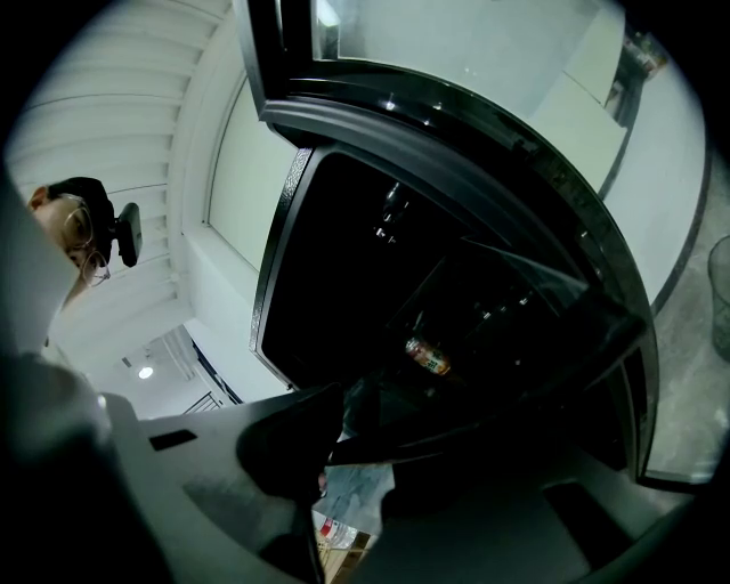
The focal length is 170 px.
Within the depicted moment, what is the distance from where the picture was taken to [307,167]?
127mm

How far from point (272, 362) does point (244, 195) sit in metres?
1.21

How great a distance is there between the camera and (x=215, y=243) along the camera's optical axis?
3.464 ft

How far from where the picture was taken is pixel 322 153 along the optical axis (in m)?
0.12

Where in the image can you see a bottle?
(430, 357)

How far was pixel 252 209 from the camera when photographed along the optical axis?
934 millimetres

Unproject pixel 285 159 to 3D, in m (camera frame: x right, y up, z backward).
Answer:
(-0.405, 0.694, -0.704)

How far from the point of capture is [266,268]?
19.0 cm

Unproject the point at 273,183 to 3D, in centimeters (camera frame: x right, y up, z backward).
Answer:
(-50.7, 61.7, -79.1)

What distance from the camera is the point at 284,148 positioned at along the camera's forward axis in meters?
0.68

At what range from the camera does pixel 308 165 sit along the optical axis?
0.13 m

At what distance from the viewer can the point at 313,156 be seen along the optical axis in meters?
0.12
